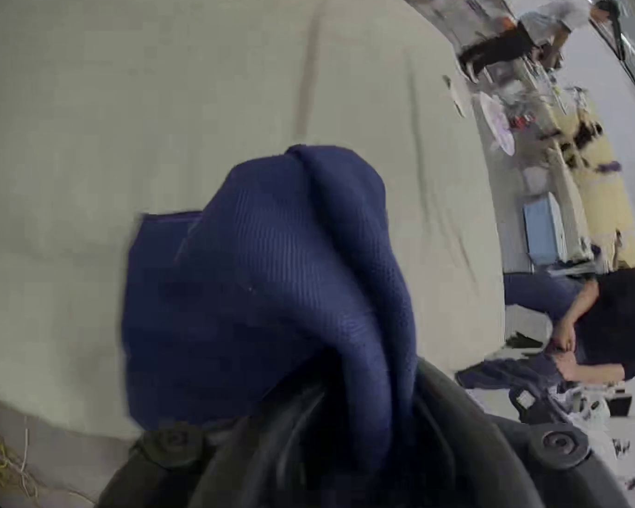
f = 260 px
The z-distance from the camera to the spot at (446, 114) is 23 inches.
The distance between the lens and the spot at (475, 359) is 20 inches.
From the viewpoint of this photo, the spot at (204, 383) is 9 inches away.
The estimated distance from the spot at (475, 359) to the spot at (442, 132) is 23 inches.
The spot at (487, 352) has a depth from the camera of 22 inches.
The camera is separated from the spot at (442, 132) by 22 inches.
